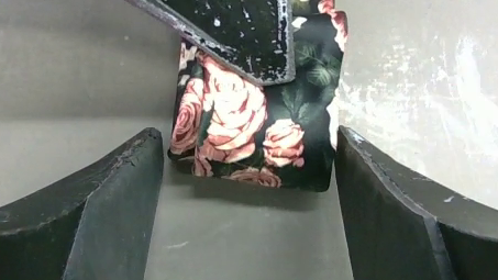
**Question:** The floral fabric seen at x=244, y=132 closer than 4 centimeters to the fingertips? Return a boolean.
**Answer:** True

